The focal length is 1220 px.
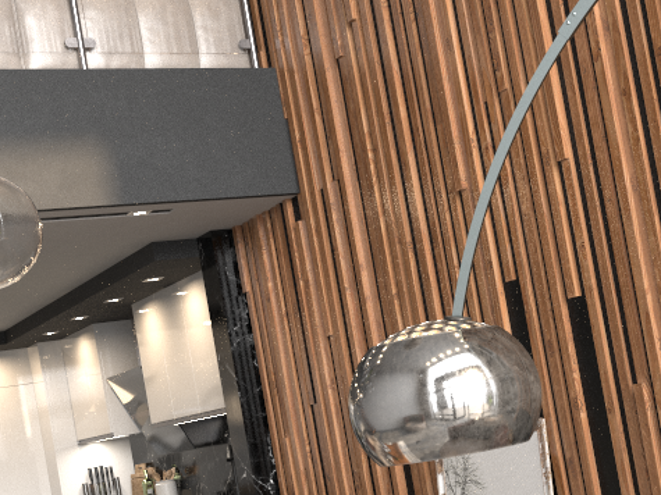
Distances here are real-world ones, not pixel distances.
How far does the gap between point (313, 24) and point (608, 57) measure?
1.88 meters

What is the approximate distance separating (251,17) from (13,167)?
4.99 feet

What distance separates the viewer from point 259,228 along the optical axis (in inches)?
242

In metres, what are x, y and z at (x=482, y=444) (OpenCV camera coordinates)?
(0.23, 0.30, 1.85)

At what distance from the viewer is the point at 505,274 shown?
442cm

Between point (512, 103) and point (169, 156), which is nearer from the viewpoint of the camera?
point (512, 103)

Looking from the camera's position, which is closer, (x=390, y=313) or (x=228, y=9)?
(x=390, y=313)

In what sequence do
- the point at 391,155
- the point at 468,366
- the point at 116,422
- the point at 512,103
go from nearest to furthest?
the point at 468,366
the point at 512,103
the point at 391,155
the point at 116,422

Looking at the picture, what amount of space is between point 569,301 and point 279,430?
2.43 meters

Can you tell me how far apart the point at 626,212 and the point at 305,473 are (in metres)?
2.71

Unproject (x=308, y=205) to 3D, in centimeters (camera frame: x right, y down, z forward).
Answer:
(-10, -19, 567)

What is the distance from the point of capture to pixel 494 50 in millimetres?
4368

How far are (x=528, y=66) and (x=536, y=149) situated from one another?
28cm

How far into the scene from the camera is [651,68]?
373cm

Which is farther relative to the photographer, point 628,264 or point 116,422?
point 116,422

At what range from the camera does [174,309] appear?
7.47 meters

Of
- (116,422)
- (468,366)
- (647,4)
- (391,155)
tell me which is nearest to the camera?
(468,366)

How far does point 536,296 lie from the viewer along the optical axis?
429cm

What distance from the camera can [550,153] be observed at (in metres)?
4.14

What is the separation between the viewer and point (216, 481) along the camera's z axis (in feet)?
27.0

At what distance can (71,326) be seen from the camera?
881cm

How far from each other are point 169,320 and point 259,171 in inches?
84.6

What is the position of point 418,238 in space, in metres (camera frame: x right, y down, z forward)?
(0.35, -0.03, 4.89)
